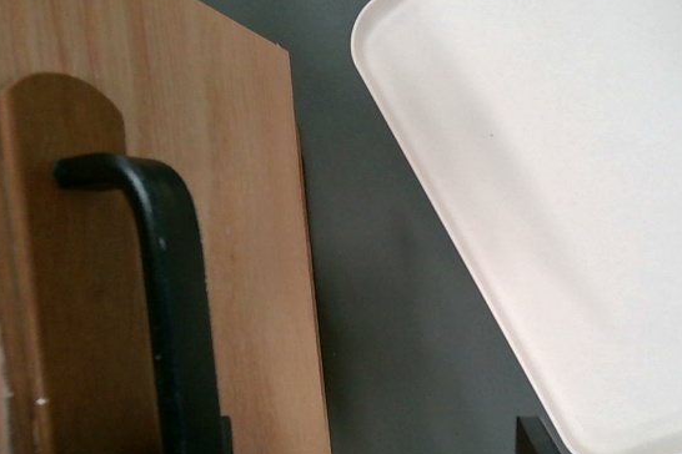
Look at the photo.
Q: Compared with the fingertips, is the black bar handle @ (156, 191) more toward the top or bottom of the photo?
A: Top
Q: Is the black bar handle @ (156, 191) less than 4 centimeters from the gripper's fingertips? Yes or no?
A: No
